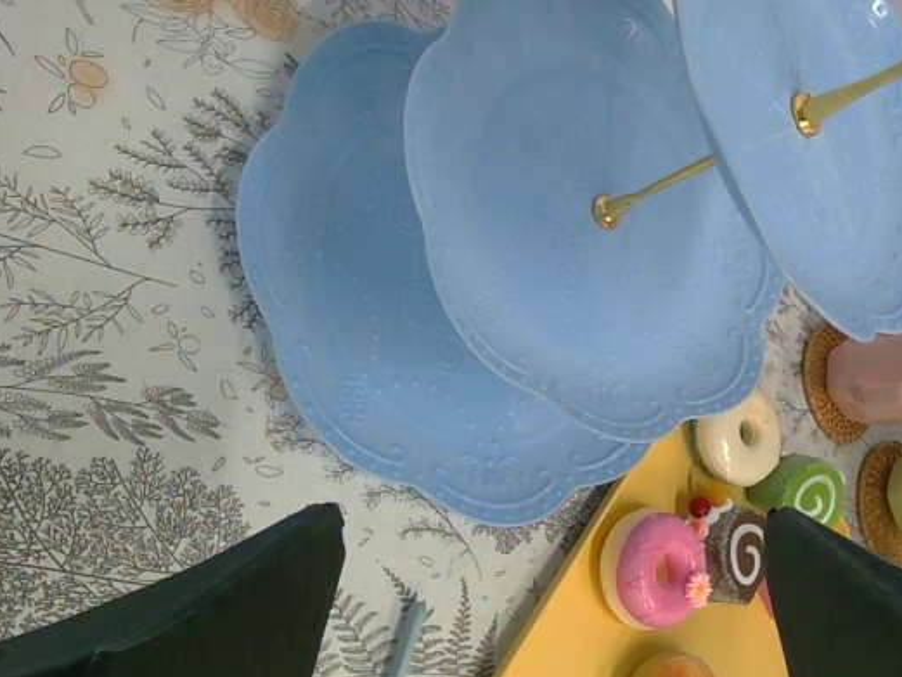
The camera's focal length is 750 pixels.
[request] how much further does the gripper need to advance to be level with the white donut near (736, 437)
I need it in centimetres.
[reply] 21.5 centimetres.
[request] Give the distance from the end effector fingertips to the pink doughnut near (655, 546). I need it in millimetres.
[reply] 276 millimetres.
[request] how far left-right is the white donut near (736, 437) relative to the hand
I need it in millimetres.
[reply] Right by 111 millimetres.
